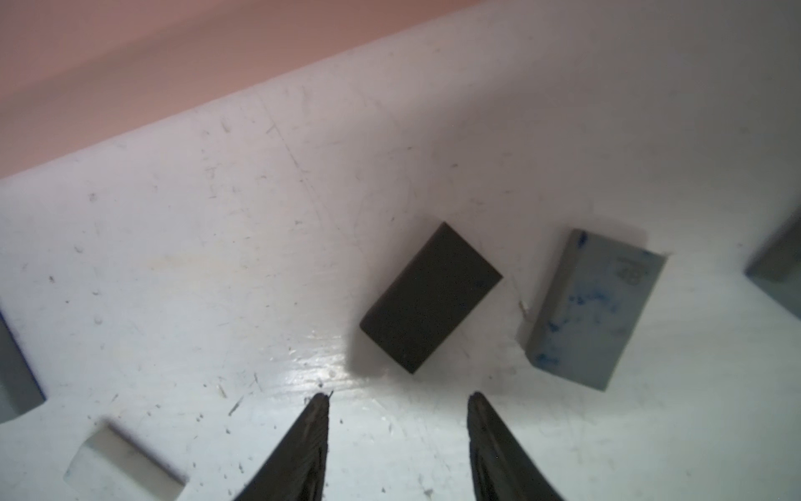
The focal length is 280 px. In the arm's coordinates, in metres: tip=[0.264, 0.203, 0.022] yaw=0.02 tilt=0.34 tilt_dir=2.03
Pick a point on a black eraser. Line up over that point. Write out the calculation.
Black eraser: at (430, 299)
Spot straight below the gripper: (405, 382)
Error right in the image ≈ 0.009 m
Error up in the image ≈ 0.034 m
Image right, in the arm's axes = (cos(yaw), sin(yaw)) = (cos(0.02), sin(0.02)) = (1.000, 0.020)
Image up, in the arm's axes = (-sin(yaw), cos(yaw)) = (-0.020, 1.000)
Move = error right × image right + error up × image up = 0.009 × (1.000, 0.020) + 0.034 × (-0.020, 1.000) = (0.008, 0.034) m
New position = tip + move = (0.264, 0.203) + (0.008, 0.034) = (0.272, 0.237) m
Length of the move = √(0.008² + 0.034²) = 0.035 m
Lined up before moving (within 0.02 m)? 0.035 ≥ 0.02, so no
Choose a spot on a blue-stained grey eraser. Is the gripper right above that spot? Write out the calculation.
Blue-stained grey eraser: at (593, 307)
Spot straight below the gripper: (405, 382)
Error right in the image ≈ 0.060 m
Error up in the image ≈ 0.034 m
Image right, in the arm's axes = (cos(yaw), sin(yaw)) = (cos(0.02), sin(0.02)) = (1.000, 0.020)
Image up, in the arm's axes = (-sin(yaw), cos(yaw)) = (-0.020, 1.000)
Move = error right × image right + error up × image up = 0.060 × (1.000, 0.020) + 0.034 × (-0.020, 1.000) = (0.059, 0.035) m
New position = tip + move = (0.264, 0.203) + (0.059, 0.035) = (0.323, 0.238) m
Length of the move = √(0.059² + 0.035²) = 0.069 m
Lined up (within 0.02 m)? 0.069 ≥ 0.02, so no
